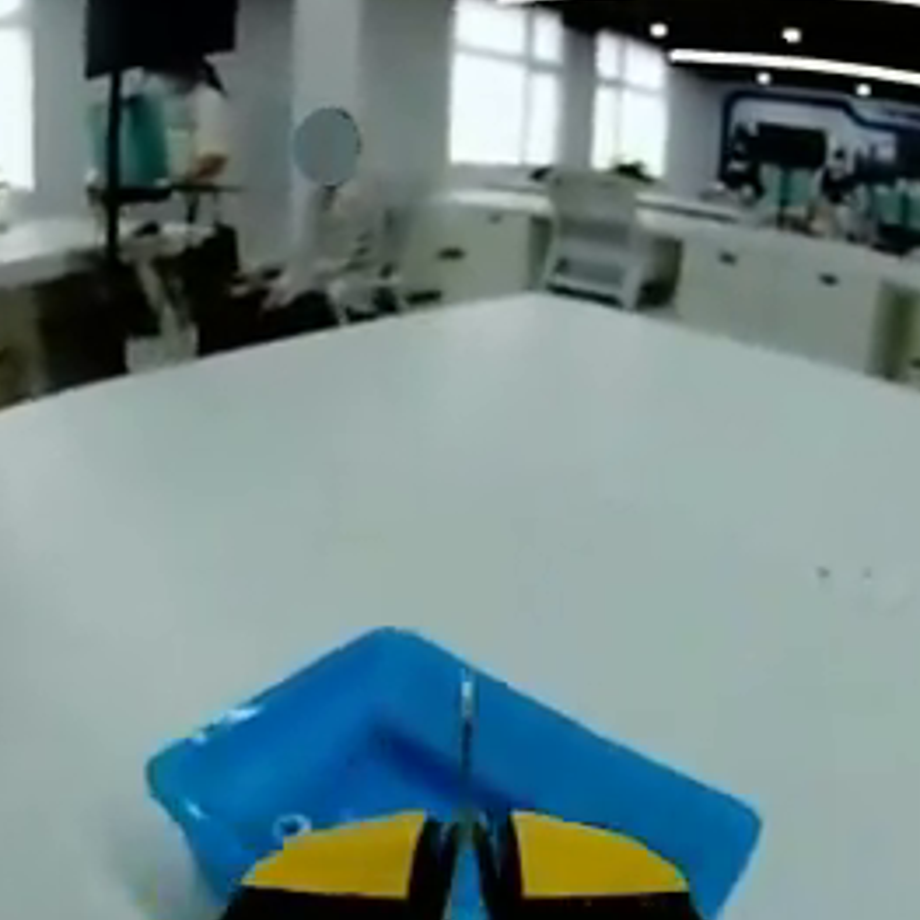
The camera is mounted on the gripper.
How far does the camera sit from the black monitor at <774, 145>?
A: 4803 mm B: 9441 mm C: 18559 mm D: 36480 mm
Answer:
A: 4803 mm
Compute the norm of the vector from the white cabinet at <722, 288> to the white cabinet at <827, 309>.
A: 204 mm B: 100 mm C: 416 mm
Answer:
C: 416 mm
